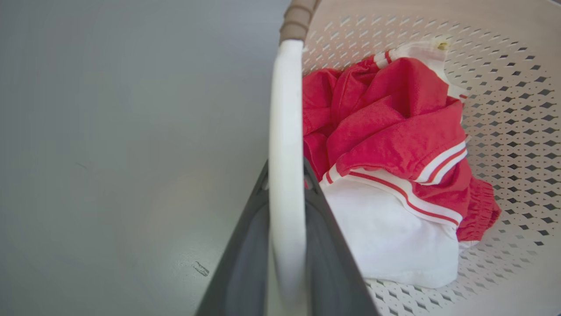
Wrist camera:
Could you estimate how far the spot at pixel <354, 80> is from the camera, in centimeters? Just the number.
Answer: 20.7
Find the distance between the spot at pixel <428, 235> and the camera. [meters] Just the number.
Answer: 0.170
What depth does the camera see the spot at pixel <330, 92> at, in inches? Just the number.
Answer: 8.5
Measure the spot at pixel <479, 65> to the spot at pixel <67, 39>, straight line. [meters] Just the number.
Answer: 0.549
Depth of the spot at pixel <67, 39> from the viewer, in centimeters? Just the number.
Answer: 31.4
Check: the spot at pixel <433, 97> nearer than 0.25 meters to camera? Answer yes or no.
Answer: yes
